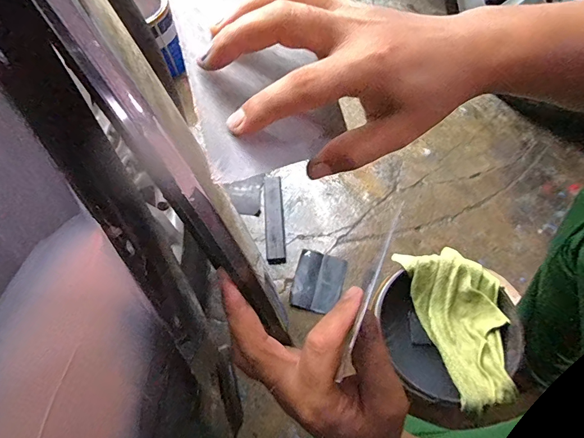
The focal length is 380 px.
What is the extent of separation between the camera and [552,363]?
26.27 inches

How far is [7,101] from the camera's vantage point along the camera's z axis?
0.138 metres

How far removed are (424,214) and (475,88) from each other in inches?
28.88

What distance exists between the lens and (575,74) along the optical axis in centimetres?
27.8

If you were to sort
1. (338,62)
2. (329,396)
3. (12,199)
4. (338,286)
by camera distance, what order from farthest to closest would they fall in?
(338,286), (329,396), (338,62), (12,199)

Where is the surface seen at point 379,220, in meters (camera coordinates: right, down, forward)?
(0.221, 0.005, 0.960)

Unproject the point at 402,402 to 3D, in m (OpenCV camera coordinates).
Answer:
(0.068, 0.113, 0.232)

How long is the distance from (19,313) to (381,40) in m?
0.207

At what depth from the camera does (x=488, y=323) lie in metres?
0.639

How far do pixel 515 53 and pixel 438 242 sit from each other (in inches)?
28.57

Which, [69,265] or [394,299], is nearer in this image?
[69,265]

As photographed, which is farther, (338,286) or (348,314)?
(338,286)

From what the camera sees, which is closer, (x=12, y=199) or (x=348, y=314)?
(x=12, y=199)

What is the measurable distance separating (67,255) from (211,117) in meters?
0.108

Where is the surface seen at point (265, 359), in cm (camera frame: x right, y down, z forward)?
(-1.6, 8.5, 22.9)

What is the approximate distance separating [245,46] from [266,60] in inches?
1.76

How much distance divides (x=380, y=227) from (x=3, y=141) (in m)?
0.885

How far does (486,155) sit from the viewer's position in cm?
103.5

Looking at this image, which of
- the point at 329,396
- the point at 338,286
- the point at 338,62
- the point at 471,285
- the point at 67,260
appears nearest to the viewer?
the point at 67,260

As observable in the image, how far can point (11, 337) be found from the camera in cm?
11.5

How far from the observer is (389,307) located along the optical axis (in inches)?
29.90

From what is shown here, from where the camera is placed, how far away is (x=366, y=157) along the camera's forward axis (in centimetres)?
23.0

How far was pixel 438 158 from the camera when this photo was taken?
3.453ft
